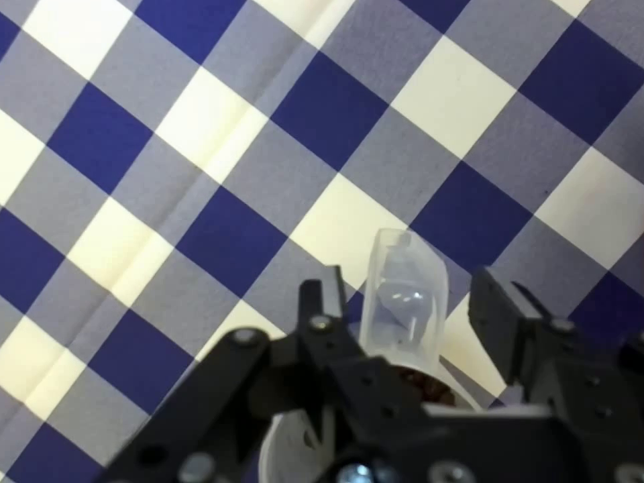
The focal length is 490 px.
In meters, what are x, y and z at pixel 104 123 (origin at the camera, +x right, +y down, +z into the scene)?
(-0.110, -0.060, 0.248)

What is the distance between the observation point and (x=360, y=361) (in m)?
0.103

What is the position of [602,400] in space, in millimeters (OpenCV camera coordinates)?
(52, 30, 93)

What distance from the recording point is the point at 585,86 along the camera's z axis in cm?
22.7

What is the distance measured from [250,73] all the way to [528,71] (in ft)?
0.428

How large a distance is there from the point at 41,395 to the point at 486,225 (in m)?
0.249

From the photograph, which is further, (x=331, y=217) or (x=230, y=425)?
(x=331, y=217)

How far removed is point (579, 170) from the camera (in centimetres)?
23.0

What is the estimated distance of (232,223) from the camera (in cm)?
24.7

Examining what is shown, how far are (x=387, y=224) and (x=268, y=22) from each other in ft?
0.370

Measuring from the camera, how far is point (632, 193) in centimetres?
22.9

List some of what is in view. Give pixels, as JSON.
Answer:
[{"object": "clear handle", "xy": [406, 296]}]

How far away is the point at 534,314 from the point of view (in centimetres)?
13.5

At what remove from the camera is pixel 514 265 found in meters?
0.236

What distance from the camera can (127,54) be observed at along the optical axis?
0.244m

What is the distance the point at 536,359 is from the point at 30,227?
249 mm

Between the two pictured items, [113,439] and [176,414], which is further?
[113,439]

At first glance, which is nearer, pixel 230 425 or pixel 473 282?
pixel 230 425
